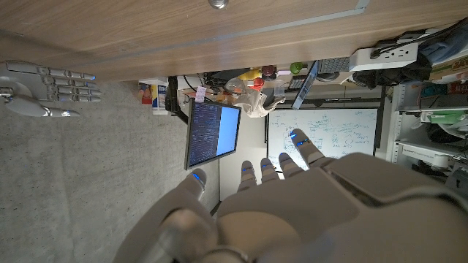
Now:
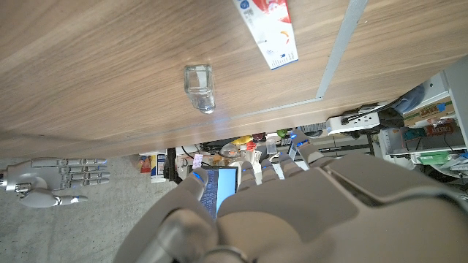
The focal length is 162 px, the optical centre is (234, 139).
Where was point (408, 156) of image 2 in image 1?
[418, 114]
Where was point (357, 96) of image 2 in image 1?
[406, 13]
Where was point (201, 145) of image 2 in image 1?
[205, 76]
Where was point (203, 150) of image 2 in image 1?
[207, 84]
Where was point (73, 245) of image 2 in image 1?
[84, 162]
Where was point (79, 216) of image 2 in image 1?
[85, 137]
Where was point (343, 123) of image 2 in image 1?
[372, 56]
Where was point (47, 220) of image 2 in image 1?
[55, 137]
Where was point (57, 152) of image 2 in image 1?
[48, 65]
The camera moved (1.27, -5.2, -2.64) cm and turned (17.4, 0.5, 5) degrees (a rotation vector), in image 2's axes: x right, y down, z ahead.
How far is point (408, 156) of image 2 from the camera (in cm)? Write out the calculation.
Same point in image 1: (418, 114)
Lens distortion: small
With the camera's turn undone = (418, 114) rotated by (-17.4, -0.5, -5) degrees = (411, 148)
Parallax in y = 148 - 156 = -8 px, too small to triangulate
Depth by eye: about 165.4 cm
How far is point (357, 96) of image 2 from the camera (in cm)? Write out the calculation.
Same point in image 1: (406, 13)
Lens distortion: small, but non-square pixels can throw off triangulation
Depth by eye: about 40.6 cm
